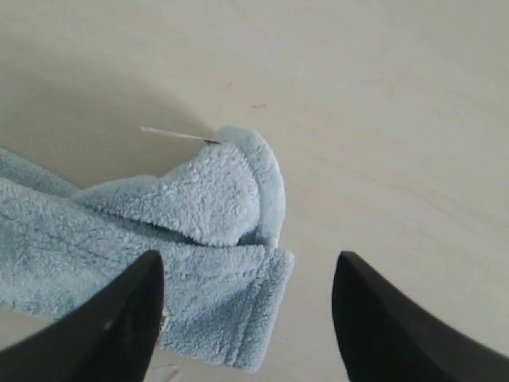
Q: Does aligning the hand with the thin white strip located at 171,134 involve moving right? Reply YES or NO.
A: NO
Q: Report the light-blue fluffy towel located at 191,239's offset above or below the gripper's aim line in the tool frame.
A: 4 cm down
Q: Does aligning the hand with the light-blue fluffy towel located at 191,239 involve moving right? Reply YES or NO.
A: NO
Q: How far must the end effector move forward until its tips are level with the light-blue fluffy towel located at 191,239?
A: 10 cm
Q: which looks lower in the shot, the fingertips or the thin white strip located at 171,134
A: the fingertips
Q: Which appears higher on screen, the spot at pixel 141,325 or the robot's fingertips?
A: the robot's fingertips
